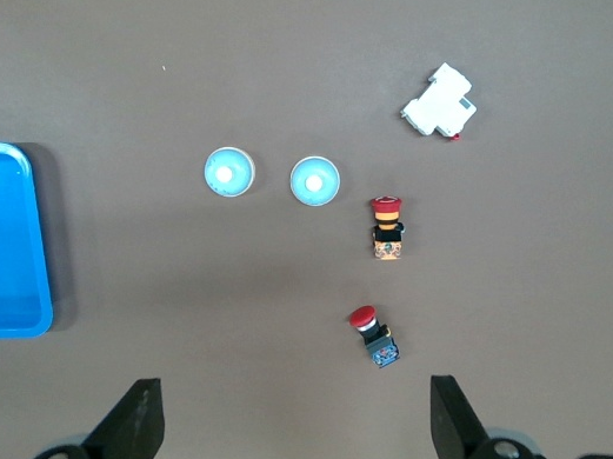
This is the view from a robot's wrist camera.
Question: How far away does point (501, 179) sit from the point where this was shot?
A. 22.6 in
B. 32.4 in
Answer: A.

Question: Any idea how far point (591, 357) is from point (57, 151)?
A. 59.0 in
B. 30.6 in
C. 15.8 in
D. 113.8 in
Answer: B.

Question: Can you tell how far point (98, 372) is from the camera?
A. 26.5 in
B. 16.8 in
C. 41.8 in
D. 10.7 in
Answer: A.

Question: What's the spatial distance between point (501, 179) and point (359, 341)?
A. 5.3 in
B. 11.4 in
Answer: B.

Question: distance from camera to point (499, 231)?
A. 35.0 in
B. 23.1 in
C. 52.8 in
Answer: B.

